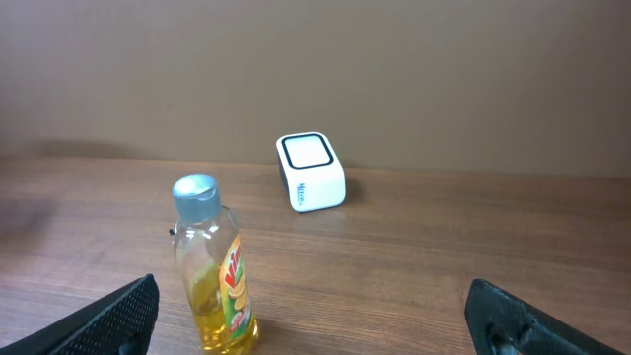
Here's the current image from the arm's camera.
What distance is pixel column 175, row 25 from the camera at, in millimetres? I'd estimate 580 millimetres.
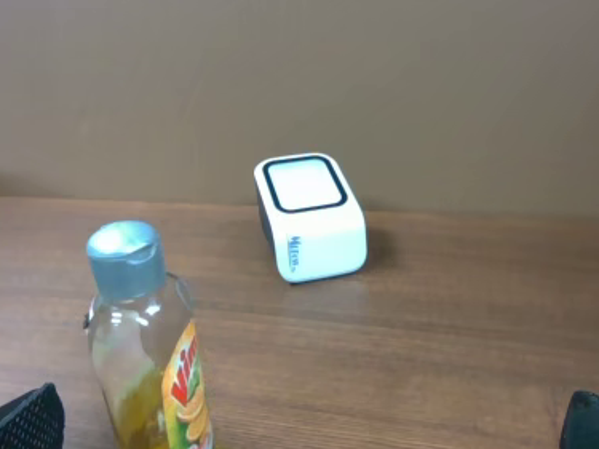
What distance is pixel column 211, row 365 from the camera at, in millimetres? I'd estimate 396 millimetres.
